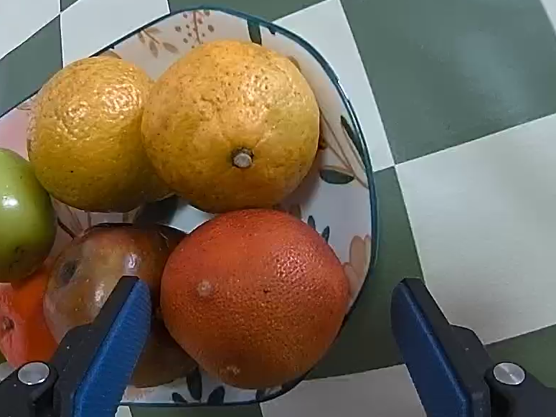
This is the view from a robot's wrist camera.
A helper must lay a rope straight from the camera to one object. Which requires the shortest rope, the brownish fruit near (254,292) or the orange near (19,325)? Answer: the brownish fruit
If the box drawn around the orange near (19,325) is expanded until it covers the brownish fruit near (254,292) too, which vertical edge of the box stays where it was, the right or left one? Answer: left
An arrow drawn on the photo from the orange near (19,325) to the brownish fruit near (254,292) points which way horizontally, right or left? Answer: right
